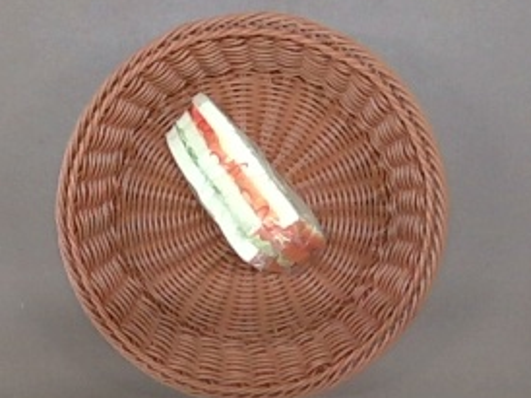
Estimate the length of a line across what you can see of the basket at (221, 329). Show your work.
Physical size ~ 29.1 cm
Opposite edges: (59, 207), (446, 207)
Size in pixels = 446 - 59 = 387 px
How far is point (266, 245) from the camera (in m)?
0.495
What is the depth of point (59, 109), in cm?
61.1
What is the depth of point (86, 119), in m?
0.558
